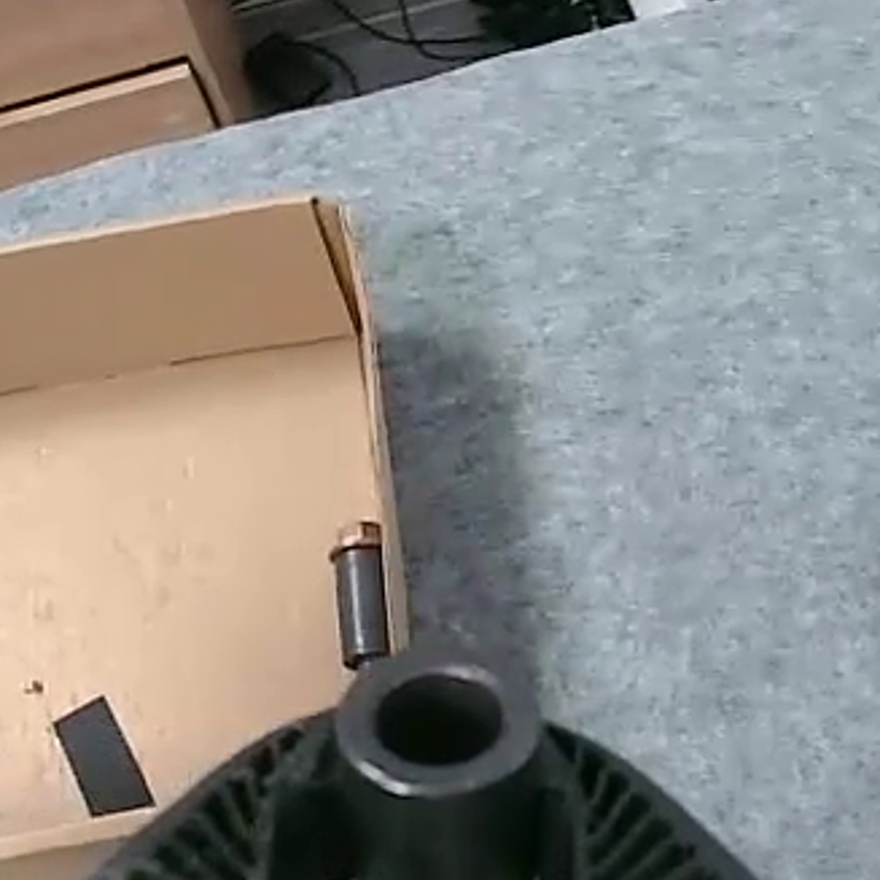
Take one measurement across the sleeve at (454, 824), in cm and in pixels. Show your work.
Real size ≈ 1.9 cm
Edge pixels: (357, 829), (545, 821)
Size in pixels = √((545 - 357)² + (829 - 821)²) = 188 px
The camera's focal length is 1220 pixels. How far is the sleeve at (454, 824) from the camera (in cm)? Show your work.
Distance = focal length × real size / size in pixels = 1220 × 1.9 / 188 = 12.3 cm
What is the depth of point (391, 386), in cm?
41.0
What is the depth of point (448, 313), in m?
0.419
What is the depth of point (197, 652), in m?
0.373
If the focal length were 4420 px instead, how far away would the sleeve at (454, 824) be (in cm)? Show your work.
Distance = focal length × real size / size in pixels = 4420 × 1.9 / 188 = 44.7 cm
